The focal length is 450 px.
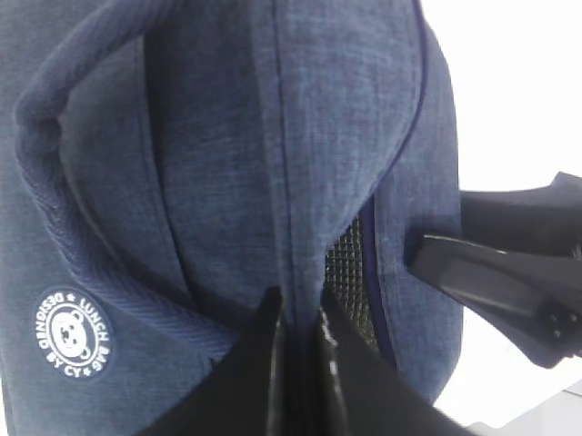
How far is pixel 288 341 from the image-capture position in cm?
9.9

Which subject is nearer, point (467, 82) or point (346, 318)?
point (346, 318)

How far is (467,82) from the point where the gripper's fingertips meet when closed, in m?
0.387

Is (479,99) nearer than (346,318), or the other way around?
(346,318)

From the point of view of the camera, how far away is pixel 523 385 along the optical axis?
0.534m

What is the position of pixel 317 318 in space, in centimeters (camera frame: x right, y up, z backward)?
(0.6, -2.5, -9.9)

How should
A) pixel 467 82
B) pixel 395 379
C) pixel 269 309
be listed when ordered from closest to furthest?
1. pixel 395 379
2. pixel 269 309
3. pixel 467 82

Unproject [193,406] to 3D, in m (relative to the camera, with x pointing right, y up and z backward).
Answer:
(-0.015, -0.031, -0.068)

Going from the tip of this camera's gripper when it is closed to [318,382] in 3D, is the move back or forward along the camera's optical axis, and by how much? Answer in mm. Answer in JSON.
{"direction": "back", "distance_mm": 26}

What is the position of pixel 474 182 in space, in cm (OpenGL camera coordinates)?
(18.4, 2.1, -45.2)

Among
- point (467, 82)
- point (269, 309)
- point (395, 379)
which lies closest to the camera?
point (395, 379)

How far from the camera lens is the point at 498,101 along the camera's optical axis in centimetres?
46.3

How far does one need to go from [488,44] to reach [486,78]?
0.033 metres

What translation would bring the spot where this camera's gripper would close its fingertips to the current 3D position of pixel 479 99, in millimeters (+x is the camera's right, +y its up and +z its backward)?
(184, 135, -326)

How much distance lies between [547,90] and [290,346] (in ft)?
1.724

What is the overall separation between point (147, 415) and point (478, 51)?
42.9cm

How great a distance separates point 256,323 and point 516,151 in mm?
469

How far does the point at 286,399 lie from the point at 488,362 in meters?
0.472

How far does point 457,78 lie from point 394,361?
0.333 meters

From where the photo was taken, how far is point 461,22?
0.425m

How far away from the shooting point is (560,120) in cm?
52.7

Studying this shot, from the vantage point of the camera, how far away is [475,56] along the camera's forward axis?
1.436 ft

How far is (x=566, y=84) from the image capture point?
529 mm

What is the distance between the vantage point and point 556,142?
1.724 feet

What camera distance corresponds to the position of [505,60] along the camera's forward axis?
0.463 meters

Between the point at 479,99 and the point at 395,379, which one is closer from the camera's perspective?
the point at 395,379
